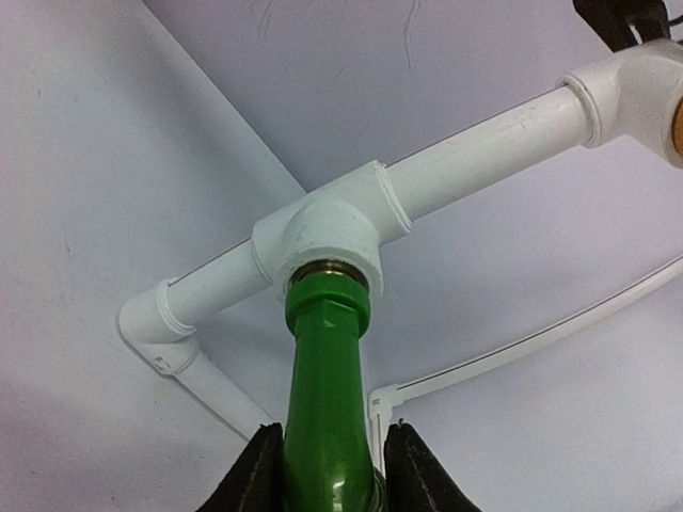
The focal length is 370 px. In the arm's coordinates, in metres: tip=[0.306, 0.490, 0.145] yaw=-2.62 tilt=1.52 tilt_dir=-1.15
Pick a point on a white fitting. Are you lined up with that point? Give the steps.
White fitting: at (630, 91)
Spot straight below the gripper: (79, 472)
Offset right in the picture ≈ -0.032 m (measured parallel to the ground, though from here the point appears right of the landing spot)
Offset up in the picture ≈ 0.066 m
Picture right, in the arm's axes = (cos(yaw), sin(yaw)) = (cos(-2.62), sin(-2.62)) = (-0.867, -0.498)
Picture up, in the arm's axes = (-sin(yaw), cos(yaw)) = (0.498, -0.867)
Move = offset right · picture right + offset up · picture up = -0.032 · (-0.867, -0.498) + 0.066 · (0.498, -0.867) = (0.061, -0.041) m
New position = tip + move = (0.306, 0.490) + (0.061, -0.041) = (0.367, 0.449) m
Length of the move = √(0.061² + (-0.041)²) = 0.073 m
Lined up (within 0.02 m)? 0.073 ≥ 0.02, so no
